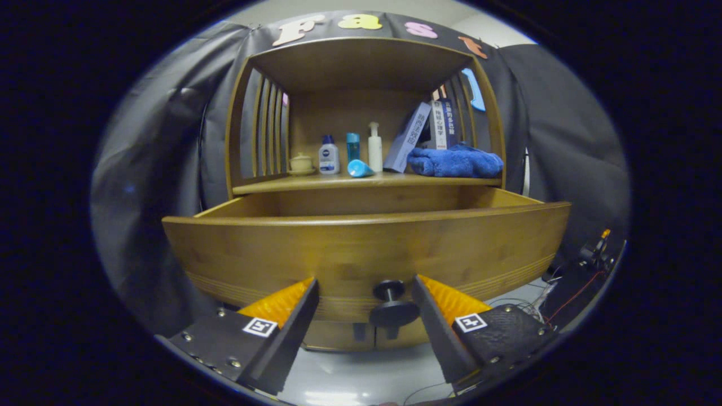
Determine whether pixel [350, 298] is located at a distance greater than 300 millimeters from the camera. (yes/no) No.
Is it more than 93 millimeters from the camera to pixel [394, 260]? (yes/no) Yes.
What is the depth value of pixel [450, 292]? Around 111 millimeters.
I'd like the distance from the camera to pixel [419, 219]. Around 141 millimeters.
